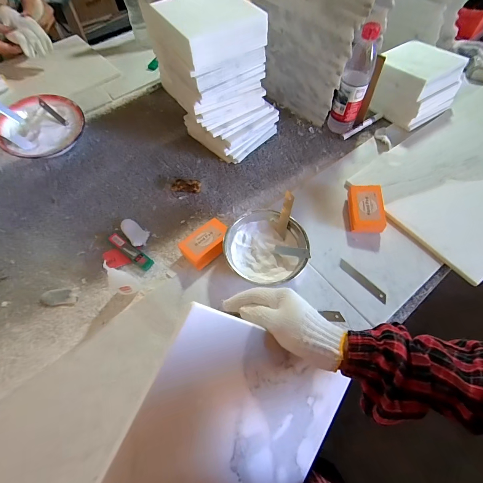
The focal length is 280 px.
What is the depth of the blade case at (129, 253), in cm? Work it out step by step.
Endpoints: (110, 235), (151, 267)
Physical size ≈ 10.2 cm
Size in the image = √((151 − 110)² + (267 − 235)²) = 52 px
Depth = focal length × physical size / size in the image = 280 × 10.2 / 52 = 54.9 cm
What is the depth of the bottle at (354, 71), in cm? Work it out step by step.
Endpoints: (376, 22), (336, 133)
Physical size ≈ 27.0 cm
Size in the image = √((376 − 336)² + (133 − 22)²) = 118 px
Depth = focal length × physical size / size in the image = 280 × 27.0 / 118 = 64.1 cm
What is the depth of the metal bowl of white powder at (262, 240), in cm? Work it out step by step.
Endpoints: (222, 247), (310, 247)
Physical size ≈ 16.3 cm
Size in the image = 310 − 222 = 88 px
Depth = focal length × physical size / size in the image = 280 × 16.3 / 88 = 51.9 cm
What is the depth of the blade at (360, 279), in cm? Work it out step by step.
Endpoints: (339, 261), (386, 300)
Physical size ≈ 11.1 cm
Size in the image = √((386 − 339)² + (300 − 261)²) = 61 px
Depth = focal length × physical size / size in the image = 280 × 11.1 / 61 = 51.0 cm
